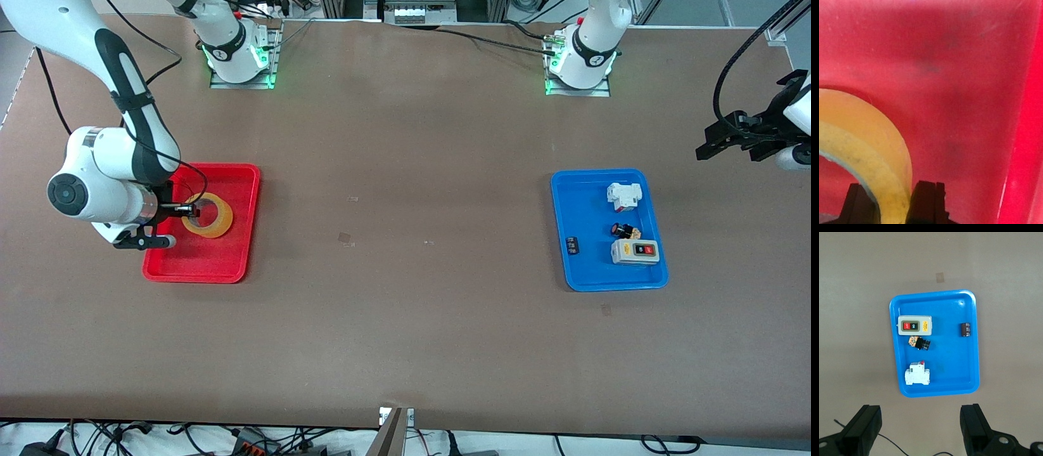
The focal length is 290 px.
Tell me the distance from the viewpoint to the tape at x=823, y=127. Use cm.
Roughly 12.4 cm.
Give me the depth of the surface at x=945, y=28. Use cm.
The camera is 17.7 cm from the surface at x=945, y=28.
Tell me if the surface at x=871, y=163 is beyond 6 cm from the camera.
yep
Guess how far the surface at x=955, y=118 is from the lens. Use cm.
Roughly 20.1 cm from the viewpoint.
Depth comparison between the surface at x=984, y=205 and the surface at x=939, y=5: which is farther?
the surface at x=984, y=205
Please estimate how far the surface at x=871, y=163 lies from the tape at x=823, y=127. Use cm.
Approximately 2.6 cm.
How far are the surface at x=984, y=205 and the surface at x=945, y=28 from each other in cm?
Estimated: 14.0 cm.
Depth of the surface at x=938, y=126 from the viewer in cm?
Around 20.2 cm.
